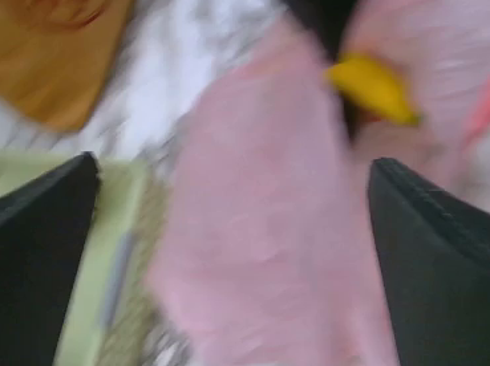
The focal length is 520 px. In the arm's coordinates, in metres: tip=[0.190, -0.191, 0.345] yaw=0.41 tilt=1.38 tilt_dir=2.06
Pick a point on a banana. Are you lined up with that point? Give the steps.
Banana: pixel (371, 86)
Spot straight below the gripper: (404, 310)
Error right in the picture ≈ 0.003 m
Error up in the picture ≈ 0.180 m
Picture right, in the arm's axes = (cos(yaw), sin(yaw)) = (cos(0.41), sin(0.41)) = (0.917, 0.399)
Picture up, in the arm's axes = (-sin(yaw), cos(yaw)) = (-0.399, 0.917)
Move = error right × picture right + error up × picture up = 0.003 × (0.917, 0.399) + 0.180 × (-0.399, 0.917) = (-0.069, 0.166) m
Goal = tip + move = (0.190, -0.191) + (-0.069, 0.166) = (0.121, -0.025) m
Length of the move = √((-0.069)² + 0.166²) = 0.180 m
Lined up (within 0.02 m)? 0.180 ≥ 0.02, so no
